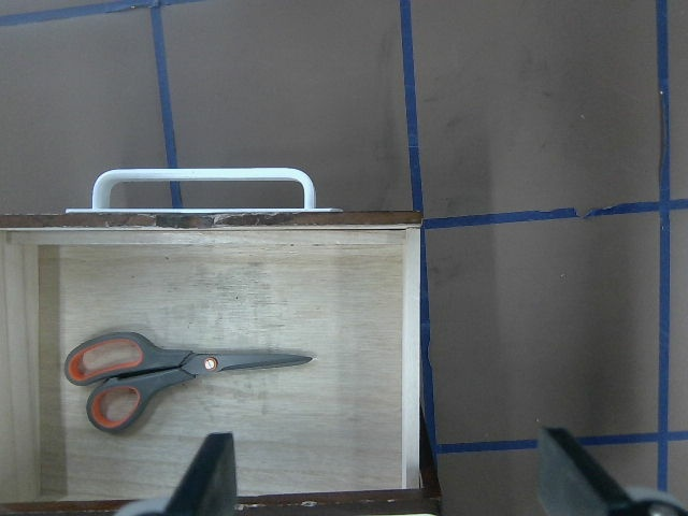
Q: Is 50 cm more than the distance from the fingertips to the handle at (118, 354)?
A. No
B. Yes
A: B. Yes
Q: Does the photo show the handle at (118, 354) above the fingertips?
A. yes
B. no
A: A. yes
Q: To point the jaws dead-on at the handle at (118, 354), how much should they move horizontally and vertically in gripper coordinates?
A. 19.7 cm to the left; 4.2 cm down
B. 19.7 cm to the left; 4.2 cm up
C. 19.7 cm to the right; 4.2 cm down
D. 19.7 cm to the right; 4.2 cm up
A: A. 19.7 cm to the left; 4.2 cm down
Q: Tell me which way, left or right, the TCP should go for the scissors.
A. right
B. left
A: B. left
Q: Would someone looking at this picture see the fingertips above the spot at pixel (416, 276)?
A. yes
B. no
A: B. no
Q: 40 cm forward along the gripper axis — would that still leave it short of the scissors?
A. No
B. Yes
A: A. No
